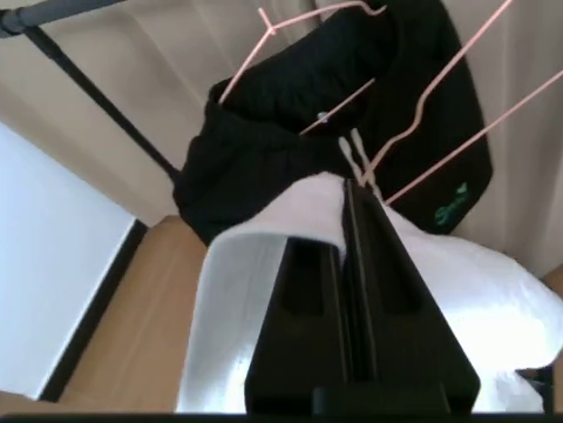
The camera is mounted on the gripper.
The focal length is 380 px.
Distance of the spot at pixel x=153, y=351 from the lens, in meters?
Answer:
1.580 meters
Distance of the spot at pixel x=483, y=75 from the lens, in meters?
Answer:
0.665 meters
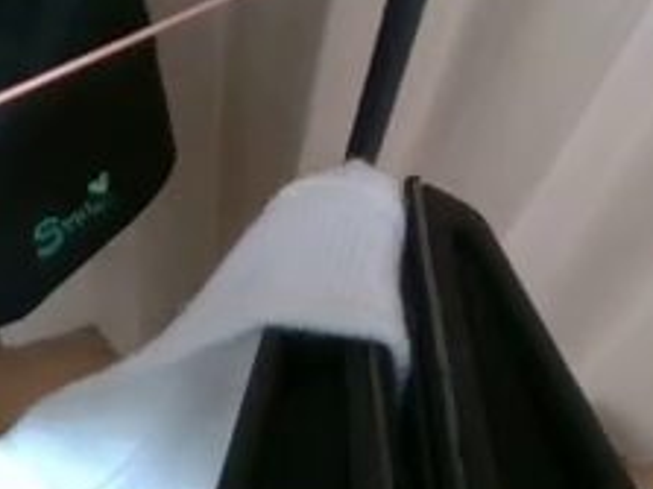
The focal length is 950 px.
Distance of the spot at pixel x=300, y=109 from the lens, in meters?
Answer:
0.912 meters
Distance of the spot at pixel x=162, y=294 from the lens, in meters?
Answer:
1.249 meters
